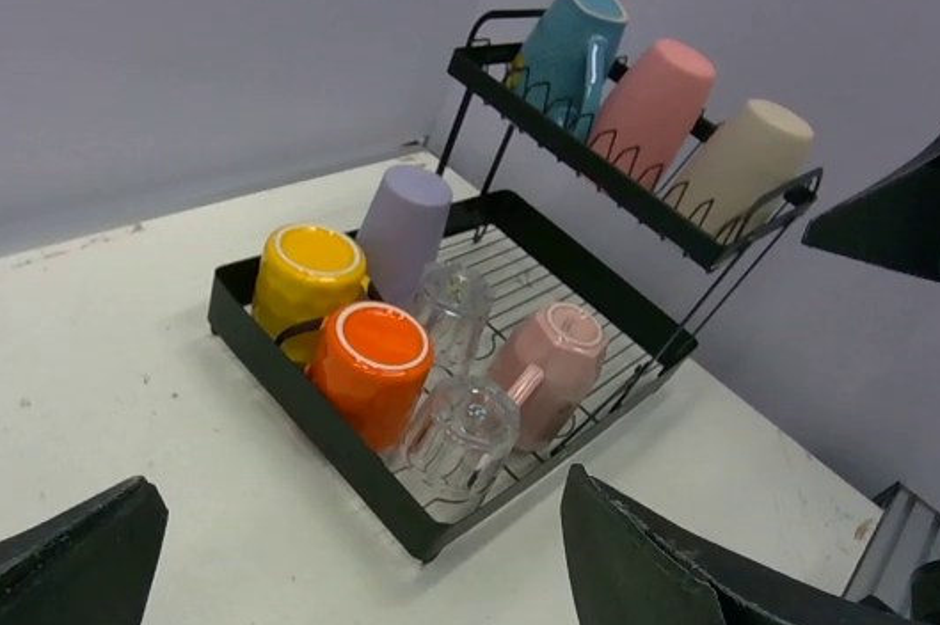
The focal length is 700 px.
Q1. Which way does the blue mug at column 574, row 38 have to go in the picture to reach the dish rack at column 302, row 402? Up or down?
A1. down

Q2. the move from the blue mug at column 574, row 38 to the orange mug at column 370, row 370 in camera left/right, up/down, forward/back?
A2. 15.8 cm to the left, 26.4 cm down and 5.8 cm back

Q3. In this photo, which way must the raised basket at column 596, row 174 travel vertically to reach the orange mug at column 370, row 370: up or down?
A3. down

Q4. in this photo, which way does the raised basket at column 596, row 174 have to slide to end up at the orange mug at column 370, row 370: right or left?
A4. left

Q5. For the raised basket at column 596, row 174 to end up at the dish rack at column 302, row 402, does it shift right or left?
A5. left

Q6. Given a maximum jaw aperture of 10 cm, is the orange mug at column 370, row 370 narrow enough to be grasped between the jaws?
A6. yes

